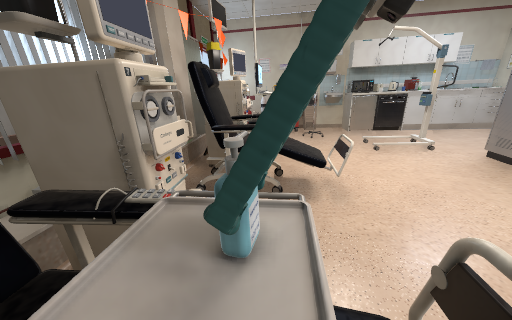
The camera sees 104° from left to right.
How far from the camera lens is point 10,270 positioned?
608mm

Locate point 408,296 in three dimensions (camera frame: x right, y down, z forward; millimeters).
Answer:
(840, 752, 1109)

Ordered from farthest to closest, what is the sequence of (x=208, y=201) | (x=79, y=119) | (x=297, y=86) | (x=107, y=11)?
(x=79, y=119) > (x=107, y=11) > (x=208, y=201) > (x=297, y=86)

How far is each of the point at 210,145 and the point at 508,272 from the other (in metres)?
2.965

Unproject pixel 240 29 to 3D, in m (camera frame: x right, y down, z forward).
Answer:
(-0.394, -3.319, 5.122)

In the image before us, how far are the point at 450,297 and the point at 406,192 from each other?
7.056 feet

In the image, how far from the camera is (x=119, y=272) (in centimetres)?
30.2

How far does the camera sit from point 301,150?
6.927ft

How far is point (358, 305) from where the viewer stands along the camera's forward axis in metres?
1.076

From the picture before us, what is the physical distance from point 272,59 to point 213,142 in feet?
11.250

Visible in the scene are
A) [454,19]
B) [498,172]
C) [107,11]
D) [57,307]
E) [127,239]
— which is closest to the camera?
[57,307]

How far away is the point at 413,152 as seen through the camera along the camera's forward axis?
3.350 metres

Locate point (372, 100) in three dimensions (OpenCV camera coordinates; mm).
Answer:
(2747, -1403, 4747)

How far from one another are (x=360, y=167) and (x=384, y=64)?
333.8cm

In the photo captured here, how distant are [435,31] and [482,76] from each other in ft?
5.245

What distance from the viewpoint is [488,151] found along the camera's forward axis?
9.809 ft

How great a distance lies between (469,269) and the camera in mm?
359

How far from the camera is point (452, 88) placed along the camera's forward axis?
4847 millimetres

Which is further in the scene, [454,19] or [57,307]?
[454,19]

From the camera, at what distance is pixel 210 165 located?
310.1 cm

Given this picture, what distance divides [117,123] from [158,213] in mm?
528

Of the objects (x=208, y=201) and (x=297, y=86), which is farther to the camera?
(x=208, y=201)

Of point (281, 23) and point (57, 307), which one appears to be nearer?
point (57, 307)
